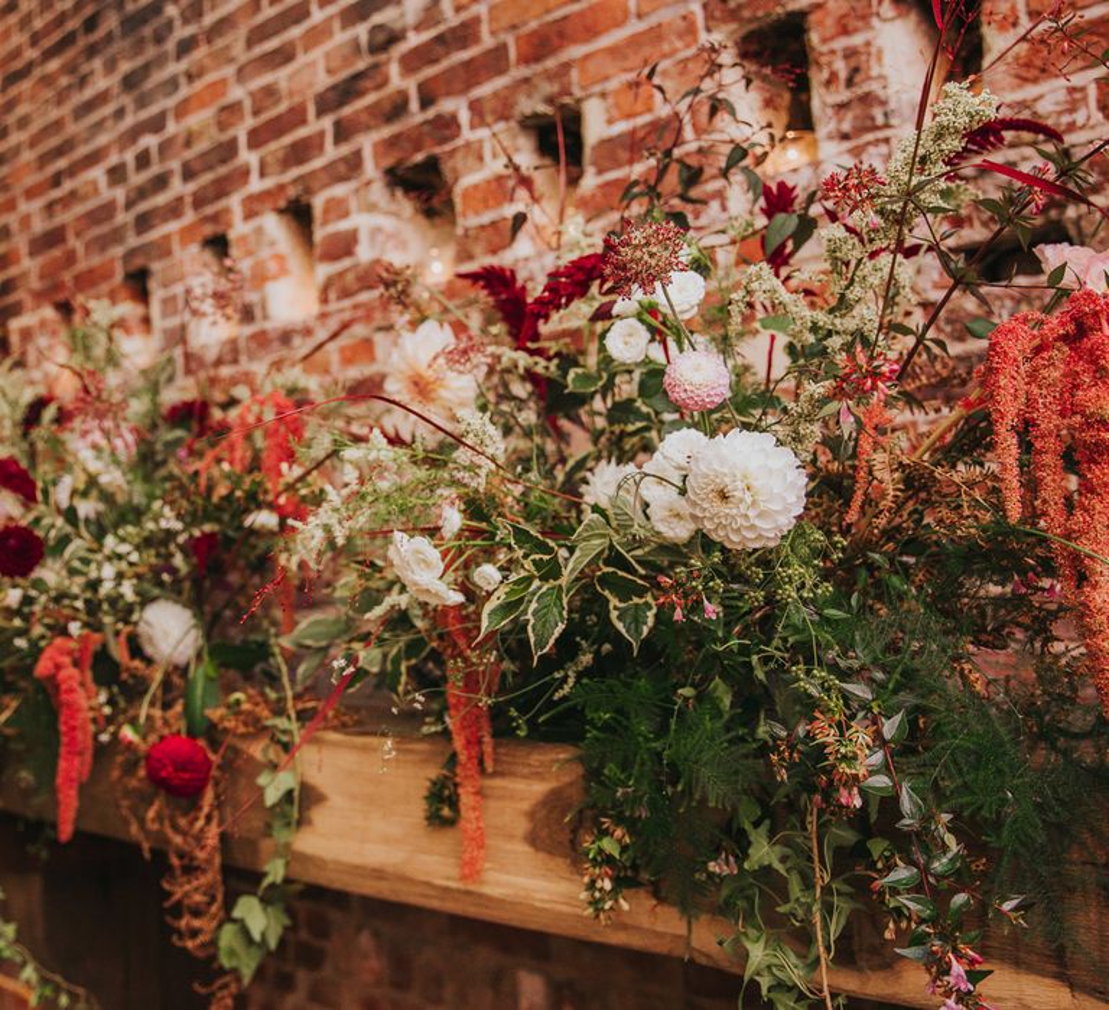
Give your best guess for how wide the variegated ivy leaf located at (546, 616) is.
0.03 m
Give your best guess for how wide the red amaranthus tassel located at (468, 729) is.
0.04 m
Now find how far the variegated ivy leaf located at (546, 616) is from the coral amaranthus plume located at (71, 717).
0.71 m
